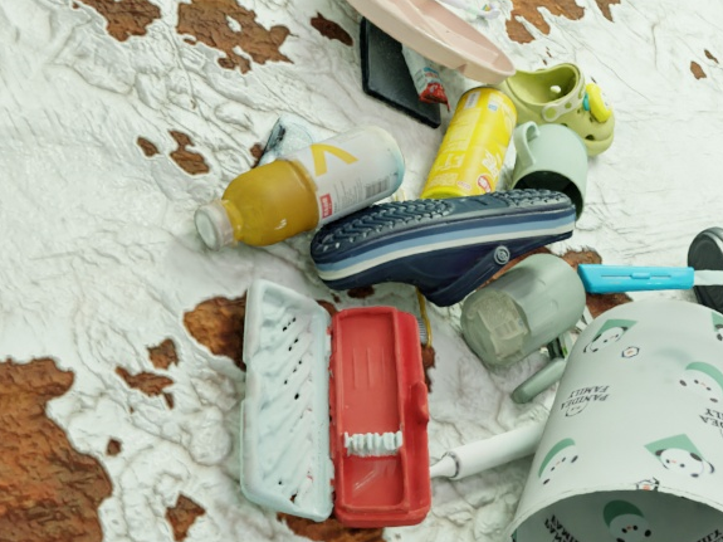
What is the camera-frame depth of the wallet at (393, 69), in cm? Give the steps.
Edges: (362, 17), (433, 128)
Real size across the view ≈ 14.3 cm
Size in the image = sqrt((433 - 362)^2 + (128 - 17)^2) = 132 px
Focal length ≈ 1150 px
Distance = focal length * real size / size in the image = 1150 * 14.3 / 132 = 124.6 cm
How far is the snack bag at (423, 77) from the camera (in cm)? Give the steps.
Edges: (403, 46), (444, 116)
Real size across the view ≈ 8.8 cm
Size in the image = sqrt((444 - 403)^2 + (116 - 46)^2) = 81 px
Distance = focal length * real size / size in the image = 1150 * 8.8 / 81 = 124.9 cm
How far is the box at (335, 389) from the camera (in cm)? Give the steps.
Edges: (350, 308), (350, 528)
Real size across the view ≈ 17.4 cm
Size in the image = 528 - 308 = 220 px
Distance = focal length * real size / size in the image = 1150 * 17.4 / 220 = 91.0 cm
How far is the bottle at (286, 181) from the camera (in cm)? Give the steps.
Edges: (197, 232), (400, 149)
Real size across the view ≈ 18.7 cm
Size in the image = sqrt((400 - 197)^2 + (232 - 149)^2) = 219 px
Distance = focal length * real size / size in the image = 1150 * 18.7 / 219 = 98.2 cm
